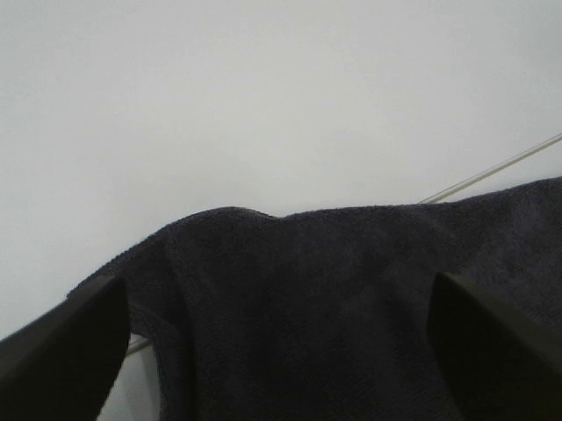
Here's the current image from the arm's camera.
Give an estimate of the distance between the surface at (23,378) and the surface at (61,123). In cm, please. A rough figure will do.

21 cm

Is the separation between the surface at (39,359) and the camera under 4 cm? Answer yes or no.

no

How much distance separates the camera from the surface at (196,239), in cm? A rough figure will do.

19 cm

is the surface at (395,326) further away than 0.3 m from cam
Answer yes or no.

no

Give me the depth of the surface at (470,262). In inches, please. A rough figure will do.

8 in

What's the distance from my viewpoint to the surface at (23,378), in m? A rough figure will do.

0.07 m

